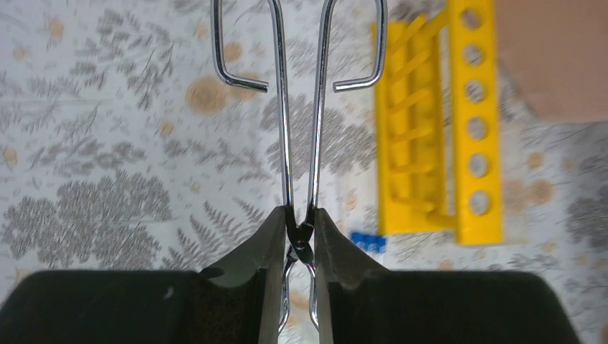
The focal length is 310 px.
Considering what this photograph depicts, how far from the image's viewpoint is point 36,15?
298mm

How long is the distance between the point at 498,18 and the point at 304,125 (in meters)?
0.231

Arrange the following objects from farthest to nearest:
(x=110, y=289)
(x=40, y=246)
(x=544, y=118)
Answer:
(x=544, y=118) > (x=40, y=246) > (x=110, y=289)

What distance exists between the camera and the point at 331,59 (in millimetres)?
337

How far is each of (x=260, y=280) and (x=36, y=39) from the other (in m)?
0.375

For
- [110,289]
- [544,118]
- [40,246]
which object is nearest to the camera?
[110,289]

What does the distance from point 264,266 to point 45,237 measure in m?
0.324

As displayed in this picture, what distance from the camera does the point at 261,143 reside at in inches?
12.75

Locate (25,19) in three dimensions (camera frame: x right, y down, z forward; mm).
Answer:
(-271, -151, 296)

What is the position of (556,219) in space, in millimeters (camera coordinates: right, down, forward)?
(305, 54, 370)

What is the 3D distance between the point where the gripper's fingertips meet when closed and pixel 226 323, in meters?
0.104

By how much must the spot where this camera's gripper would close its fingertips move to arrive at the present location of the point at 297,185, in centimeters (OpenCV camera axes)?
(-0.7, -0.7, 17.8)

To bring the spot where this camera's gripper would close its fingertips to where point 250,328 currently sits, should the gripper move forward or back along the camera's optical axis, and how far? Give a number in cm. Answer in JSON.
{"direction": "back", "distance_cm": 9.3}

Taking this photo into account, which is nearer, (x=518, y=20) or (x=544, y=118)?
(x=518, y=20)

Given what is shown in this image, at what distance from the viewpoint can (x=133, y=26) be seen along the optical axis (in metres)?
0.309

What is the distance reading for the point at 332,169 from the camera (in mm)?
334

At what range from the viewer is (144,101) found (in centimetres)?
30.9

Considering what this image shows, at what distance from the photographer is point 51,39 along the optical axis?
299 mm

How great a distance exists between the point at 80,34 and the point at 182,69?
103 millimetres

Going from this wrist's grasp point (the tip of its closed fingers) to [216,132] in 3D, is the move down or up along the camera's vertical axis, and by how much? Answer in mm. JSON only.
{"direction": "up", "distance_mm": 62}

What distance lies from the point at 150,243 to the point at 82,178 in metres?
0.091

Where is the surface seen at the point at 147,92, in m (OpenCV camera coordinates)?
(-0.160, -0.084, 0.310)

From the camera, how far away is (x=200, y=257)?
0.312 m

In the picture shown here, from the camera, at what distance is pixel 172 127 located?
31.2cm

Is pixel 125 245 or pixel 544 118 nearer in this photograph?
pixel 125 245

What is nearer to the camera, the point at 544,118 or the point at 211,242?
the point at 211,242

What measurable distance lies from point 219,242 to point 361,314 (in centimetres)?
29.5
